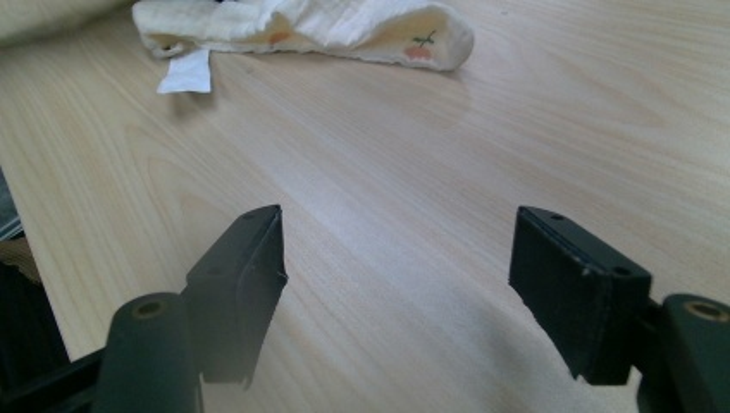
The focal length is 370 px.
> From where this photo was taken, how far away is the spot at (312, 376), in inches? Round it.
It's roughly 5 inches from the lens.
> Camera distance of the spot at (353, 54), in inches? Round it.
Depth: 9 inches.
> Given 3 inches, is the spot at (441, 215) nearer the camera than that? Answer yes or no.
no
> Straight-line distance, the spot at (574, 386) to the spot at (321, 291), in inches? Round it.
Roughly 4 inches.
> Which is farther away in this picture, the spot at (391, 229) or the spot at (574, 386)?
I think the spot at (391, 229).
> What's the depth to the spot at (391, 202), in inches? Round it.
Around 6 inches.
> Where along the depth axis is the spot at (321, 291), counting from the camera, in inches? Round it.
It's 6 inches away.
